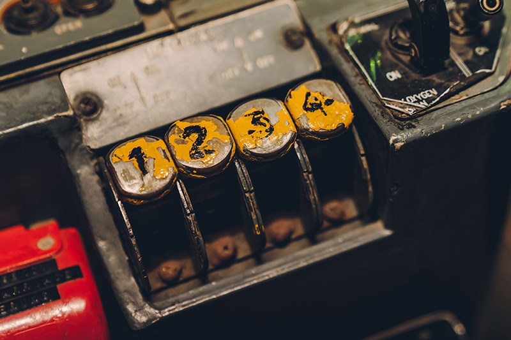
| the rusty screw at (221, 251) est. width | 1 cm |
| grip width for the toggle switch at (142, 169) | 2 cm |
